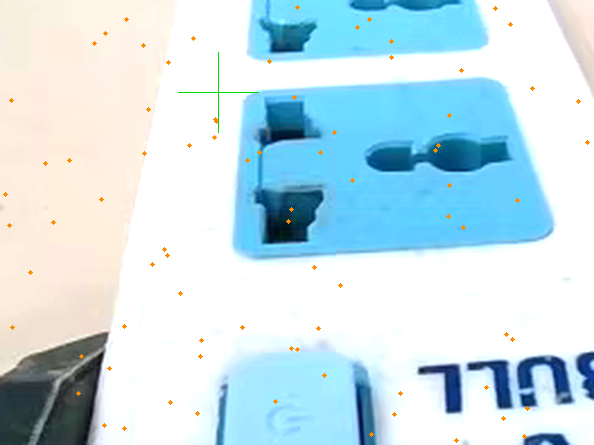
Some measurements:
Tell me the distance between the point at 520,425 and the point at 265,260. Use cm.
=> Approximately 2.9 cm.
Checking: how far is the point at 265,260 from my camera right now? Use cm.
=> Close to 8.6 cm.
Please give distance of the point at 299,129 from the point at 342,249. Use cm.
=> Estimated: 2.7 cm.
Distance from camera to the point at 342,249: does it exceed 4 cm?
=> Yes.
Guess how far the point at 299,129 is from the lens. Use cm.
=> I'd say 10.9 cm.
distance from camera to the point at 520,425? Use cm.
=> About 6.9 cm from the camera.
